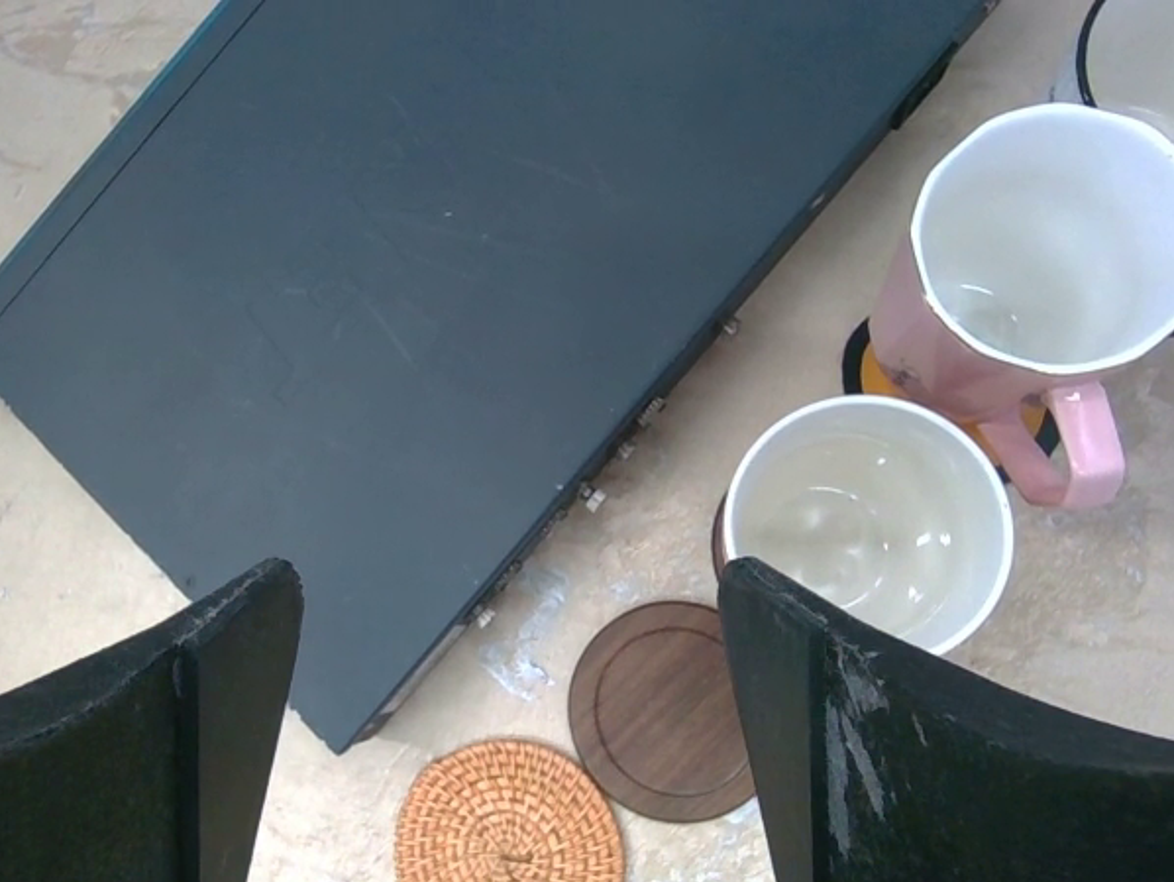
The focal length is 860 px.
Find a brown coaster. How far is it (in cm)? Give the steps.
Position in the image: (650, 702)
Opposite edges: (631, 612), (675, 821)
Size in the image = √((675 - 631)² + (821 - 612)²) = 214 px
Actual size ≈ 8.7 cm
Depth = focal length × actual size / size in the image = 860 × 8.7 / 214 = 35.0 cm
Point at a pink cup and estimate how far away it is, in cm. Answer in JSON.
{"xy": [1055, 264], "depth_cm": 28.9}
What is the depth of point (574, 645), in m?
0.372
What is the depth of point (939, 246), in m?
0.282
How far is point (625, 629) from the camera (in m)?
0.364
